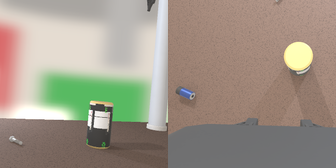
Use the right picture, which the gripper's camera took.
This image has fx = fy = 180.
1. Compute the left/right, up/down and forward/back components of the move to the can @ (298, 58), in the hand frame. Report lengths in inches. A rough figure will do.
right by 2, up by 2, forward by 11
